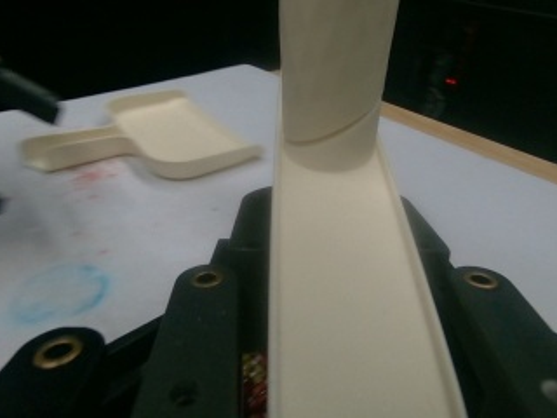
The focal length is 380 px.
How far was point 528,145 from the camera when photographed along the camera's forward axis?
1.590 metres

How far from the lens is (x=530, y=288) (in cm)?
24.3

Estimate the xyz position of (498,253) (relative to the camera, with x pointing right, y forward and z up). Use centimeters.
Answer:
(16.2, 27.1, -3.3)

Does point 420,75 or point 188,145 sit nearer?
point 188,145

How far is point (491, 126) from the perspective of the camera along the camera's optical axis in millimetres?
1711

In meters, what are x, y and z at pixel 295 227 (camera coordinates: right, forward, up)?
(0.004, 0.084, -0.004)

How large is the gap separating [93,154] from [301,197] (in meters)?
0.303

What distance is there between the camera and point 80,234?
26.5 cm

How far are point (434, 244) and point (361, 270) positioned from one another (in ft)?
0.066

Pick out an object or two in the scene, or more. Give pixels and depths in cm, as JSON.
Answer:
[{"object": "dustpan", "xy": [176, 131], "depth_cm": 39.9}, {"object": "cream brush", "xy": [350, 262], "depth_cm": 7.7}]

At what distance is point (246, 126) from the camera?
0.424 m

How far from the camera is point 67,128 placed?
0.395 m

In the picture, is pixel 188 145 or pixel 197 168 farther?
pixel 188 145

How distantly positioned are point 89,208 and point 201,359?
0.884ft

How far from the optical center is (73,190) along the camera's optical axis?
0.306 metres

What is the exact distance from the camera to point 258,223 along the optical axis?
0.300ft

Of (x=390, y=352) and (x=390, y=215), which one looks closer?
(x=390, y=352)

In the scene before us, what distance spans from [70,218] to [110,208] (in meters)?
0.027
